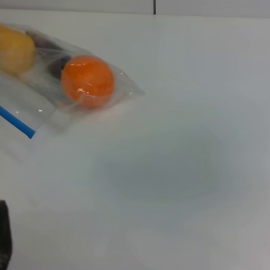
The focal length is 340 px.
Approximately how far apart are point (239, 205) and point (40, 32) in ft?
1.554

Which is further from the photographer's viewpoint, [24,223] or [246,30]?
[246,30]

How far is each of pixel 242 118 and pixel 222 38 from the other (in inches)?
7.73

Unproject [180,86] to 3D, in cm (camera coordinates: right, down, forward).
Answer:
(7.1, -7.5, 53.1)

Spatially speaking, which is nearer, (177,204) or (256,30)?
(177,204)

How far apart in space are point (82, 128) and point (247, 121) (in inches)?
9.10

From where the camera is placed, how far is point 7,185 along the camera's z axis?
1.369 feet

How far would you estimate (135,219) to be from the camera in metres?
0.373

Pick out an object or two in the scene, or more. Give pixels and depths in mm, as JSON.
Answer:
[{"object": "bag", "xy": [46, 72], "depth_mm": 561}, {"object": "orange fruit", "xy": [86, 79], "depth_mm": 478}]

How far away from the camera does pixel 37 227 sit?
377mm

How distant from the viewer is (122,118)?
48.7cm

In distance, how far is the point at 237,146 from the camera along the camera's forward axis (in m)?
0.447

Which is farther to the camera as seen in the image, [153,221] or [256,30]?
[256,30]

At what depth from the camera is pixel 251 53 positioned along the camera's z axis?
1.893 feet

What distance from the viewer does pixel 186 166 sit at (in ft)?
1.380

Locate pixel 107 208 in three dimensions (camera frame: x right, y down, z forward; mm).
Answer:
(-31, 84, 386)

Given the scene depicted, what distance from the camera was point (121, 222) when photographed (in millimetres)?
371

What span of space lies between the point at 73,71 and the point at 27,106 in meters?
0.096
